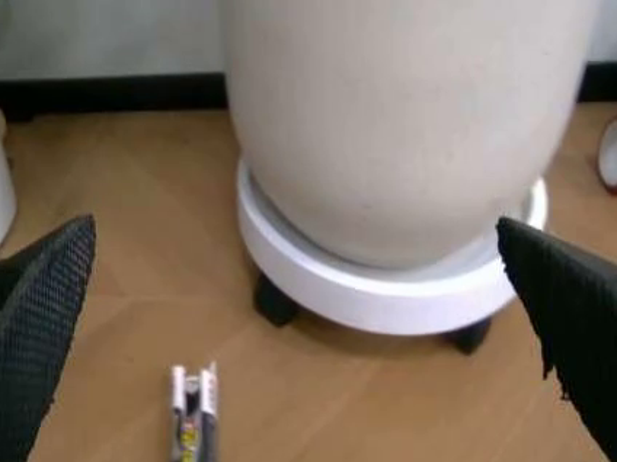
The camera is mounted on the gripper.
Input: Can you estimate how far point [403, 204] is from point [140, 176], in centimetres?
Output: 55.3
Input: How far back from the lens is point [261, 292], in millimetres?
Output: 629
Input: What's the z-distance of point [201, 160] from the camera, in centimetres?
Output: 87.2
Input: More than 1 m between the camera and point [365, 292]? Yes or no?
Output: no
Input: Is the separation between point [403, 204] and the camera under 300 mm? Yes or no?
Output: no
